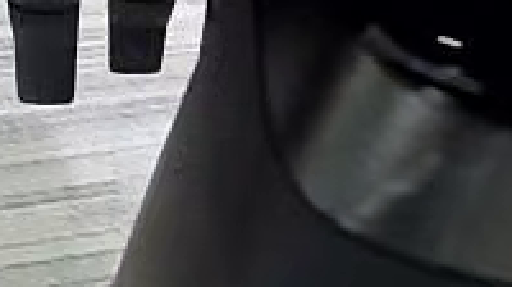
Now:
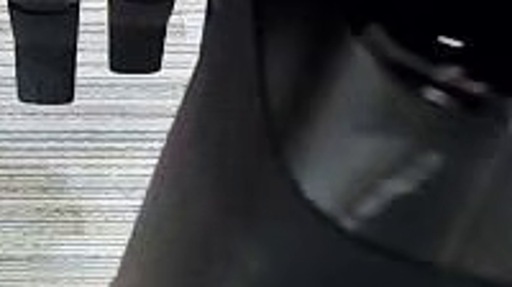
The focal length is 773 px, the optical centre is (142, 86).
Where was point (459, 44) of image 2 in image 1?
on the gripper
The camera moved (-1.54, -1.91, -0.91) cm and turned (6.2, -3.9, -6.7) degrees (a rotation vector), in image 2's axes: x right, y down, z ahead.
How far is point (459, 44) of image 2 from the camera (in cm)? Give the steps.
In image 1: it moves with the camera, so can't triangulate
Depth by eye ~ 6.2 cm
